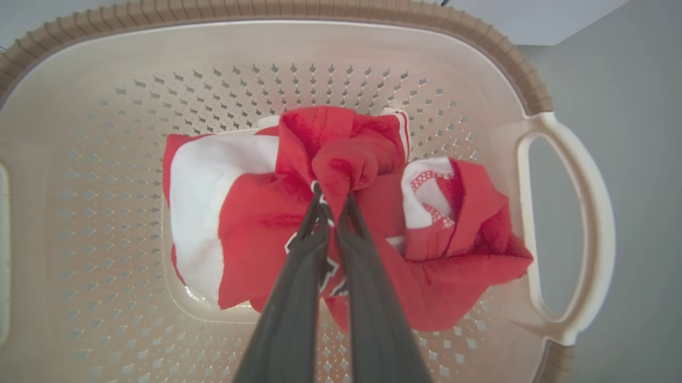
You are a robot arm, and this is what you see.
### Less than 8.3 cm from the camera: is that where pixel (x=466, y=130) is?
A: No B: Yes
A

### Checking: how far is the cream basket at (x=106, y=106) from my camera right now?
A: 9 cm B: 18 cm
B

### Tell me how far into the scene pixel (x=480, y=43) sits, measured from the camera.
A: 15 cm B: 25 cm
A

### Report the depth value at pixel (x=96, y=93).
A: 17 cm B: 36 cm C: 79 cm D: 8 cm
A

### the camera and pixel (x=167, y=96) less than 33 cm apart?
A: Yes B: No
A

